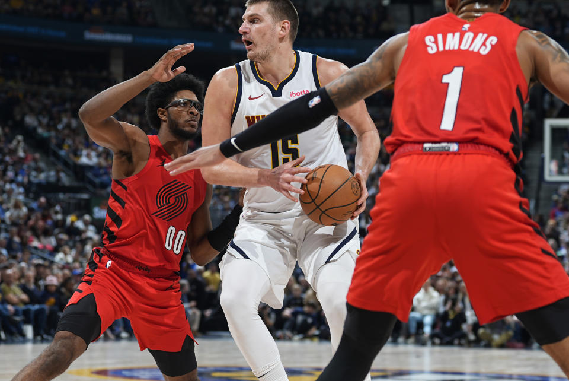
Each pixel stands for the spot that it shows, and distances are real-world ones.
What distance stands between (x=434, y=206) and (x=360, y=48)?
27909 millimetres

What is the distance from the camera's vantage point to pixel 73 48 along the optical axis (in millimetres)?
29562

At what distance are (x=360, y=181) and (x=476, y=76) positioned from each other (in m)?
1.35

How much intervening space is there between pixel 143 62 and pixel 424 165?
98.0 feet

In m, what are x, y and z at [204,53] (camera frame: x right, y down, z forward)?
(-3.59, -6.15, 30.59)

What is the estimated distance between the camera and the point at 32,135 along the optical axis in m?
23.4

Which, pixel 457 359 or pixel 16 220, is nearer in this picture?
pixel 457 359

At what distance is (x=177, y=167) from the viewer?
328cm

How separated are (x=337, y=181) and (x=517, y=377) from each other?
235 inches

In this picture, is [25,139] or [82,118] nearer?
[82,118]

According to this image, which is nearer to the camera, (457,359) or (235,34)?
(457,359)

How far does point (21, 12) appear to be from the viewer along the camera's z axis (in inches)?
1033

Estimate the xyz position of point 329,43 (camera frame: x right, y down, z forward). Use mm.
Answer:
(1937, -6349, 29438)

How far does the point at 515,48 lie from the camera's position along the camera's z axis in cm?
274

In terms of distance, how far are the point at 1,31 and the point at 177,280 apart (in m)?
23.5

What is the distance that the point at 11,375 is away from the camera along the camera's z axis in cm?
777

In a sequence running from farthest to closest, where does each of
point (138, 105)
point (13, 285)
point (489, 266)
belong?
point (138, 105) > point (13, 285) > point (489, 266)

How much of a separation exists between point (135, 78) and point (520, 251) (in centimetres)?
264

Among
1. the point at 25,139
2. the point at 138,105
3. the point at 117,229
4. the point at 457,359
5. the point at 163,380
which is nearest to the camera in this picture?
the point at 117,229

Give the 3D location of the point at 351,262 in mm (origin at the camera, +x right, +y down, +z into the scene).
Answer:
(403, 431, 4074)

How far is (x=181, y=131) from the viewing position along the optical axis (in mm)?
4789

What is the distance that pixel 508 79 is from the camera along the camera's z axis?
8.83 ft

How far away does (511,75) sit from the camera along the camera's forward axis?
271cm
